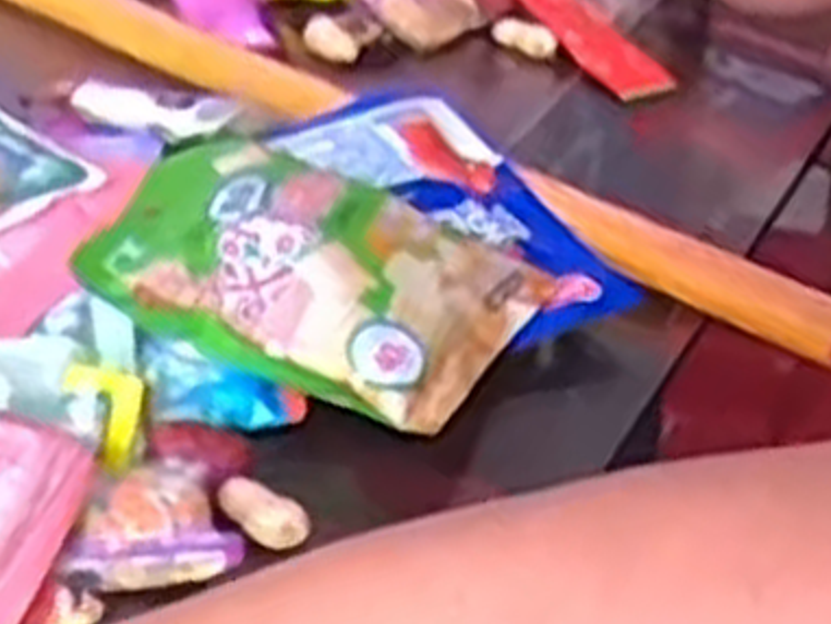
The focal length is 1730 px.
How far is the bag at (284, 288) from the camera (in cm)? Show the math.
Endpoints: (128, 204), (501, 356)
True size ≈ 14.6 cm
Size in the image = √((501 − 128)² + (356 − 204)²) = 403 px
Distance from the camera = focal length × true size / size in the image = 1730 × 14.6 / 403 = 62.7 cm
